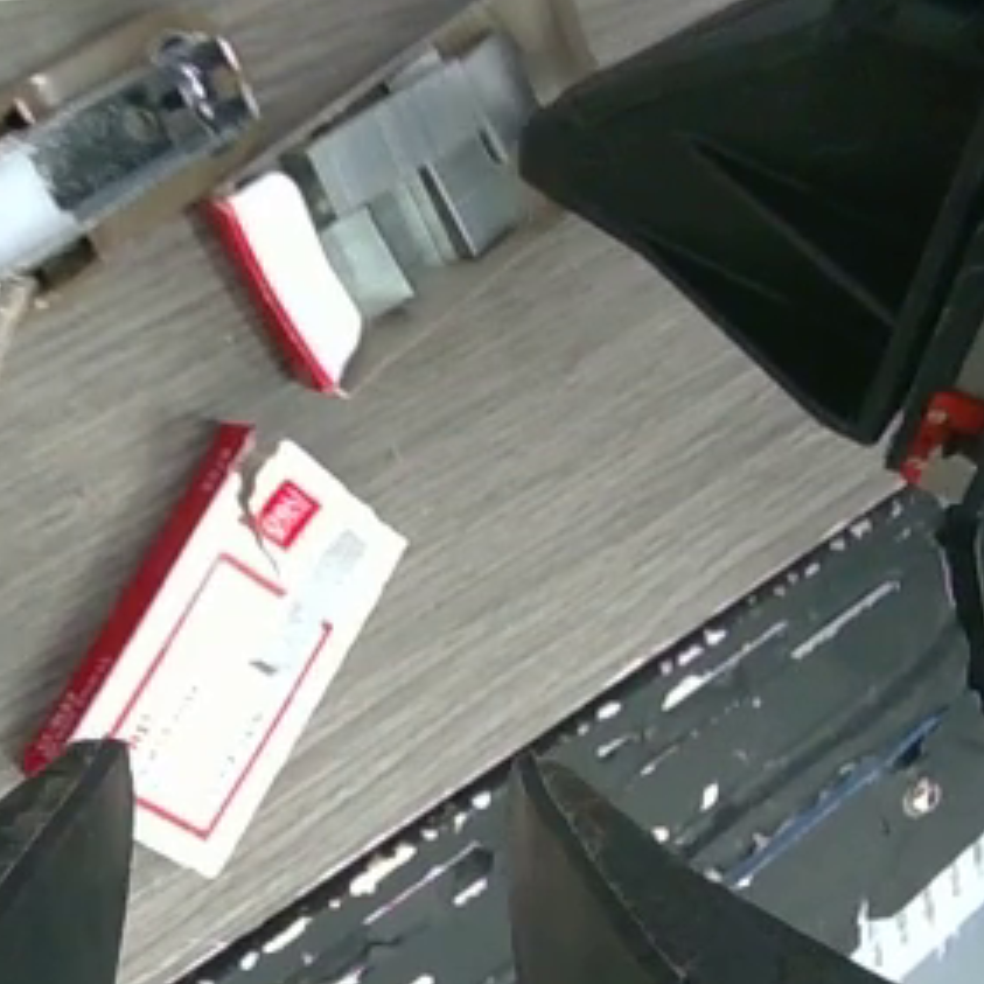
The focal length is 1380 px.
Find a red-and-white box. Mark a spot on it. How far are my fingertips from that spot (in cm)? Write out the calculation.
Where the fingertips would meet: pixel (313, 778), depth ≈ 14.9 cm
Red-and-white box: pixel (236, 625), depth ≈ 22.6 cm
Forward = object depth - fingertip depth = 22.6 - 14.9 = 7.7 cm
Right of the fingertips ≈ -1.4 cm
Down from the fingertips ≈ -1.6 cm
Total distance = sqrt(forward^2 + right^2 + down^2) = sqrt(7.7^2 + (-1.4)^2 + (-1.6)^2) = 8.0 cm
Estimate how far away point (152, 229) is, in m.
0.223
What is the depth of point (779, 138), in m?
0.190
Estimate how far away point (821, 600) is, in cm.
32.7
